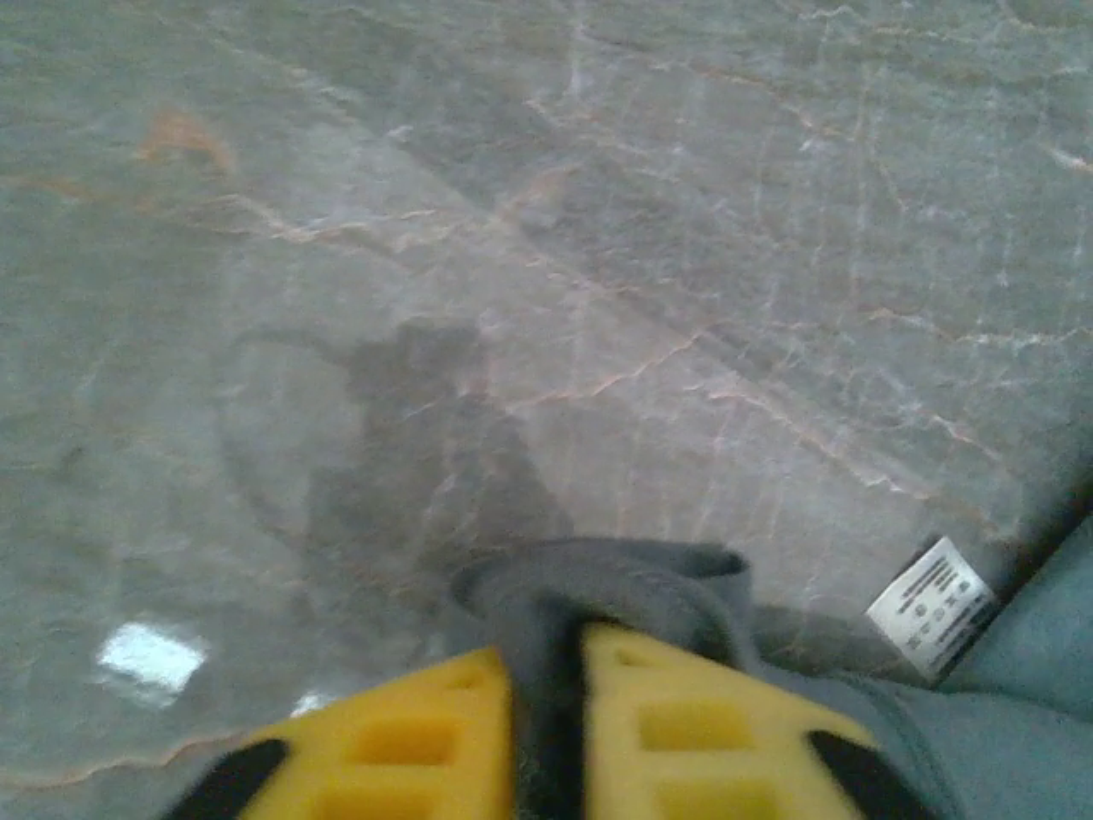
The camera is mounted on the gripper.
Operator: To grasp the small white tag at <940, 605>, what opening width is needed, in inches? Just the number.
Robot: 1.2
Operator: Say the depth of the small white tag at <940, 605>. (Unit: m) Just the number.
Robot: 0.179
